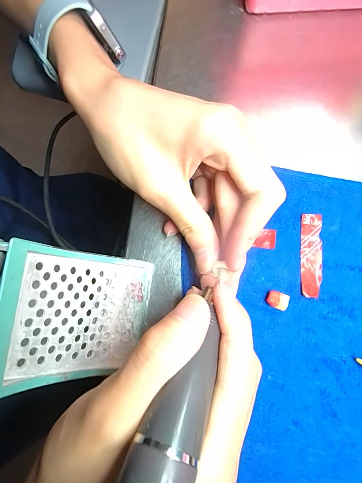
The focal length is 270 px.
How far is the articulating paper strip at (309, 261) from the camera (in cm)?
19.2
